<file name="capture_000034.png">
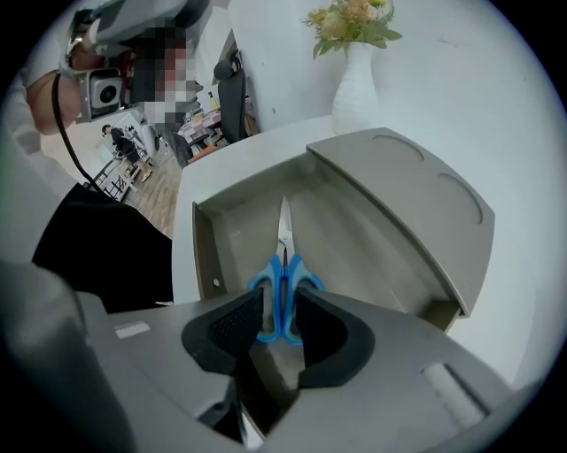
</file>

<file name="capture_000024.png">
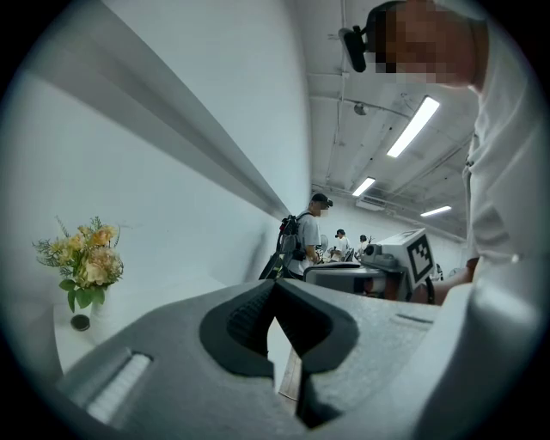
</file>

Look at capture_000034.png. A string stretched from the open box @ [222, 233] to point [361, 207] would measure 7 inches.
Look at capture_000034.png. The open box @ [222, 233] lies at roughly 6 inches from the camera.
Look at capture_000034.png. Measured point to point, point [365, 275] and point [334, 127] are 13 inches apart.
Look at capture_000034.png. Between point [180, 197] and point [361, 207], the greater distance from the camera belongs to point [180, 197].
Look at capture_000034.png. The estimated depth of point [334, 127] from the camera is 11 inches.
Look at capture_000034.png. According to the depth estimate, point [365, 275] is 4 inches from the camera.
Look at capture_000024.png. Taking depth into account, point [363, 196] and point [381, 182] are 32 inches apart.
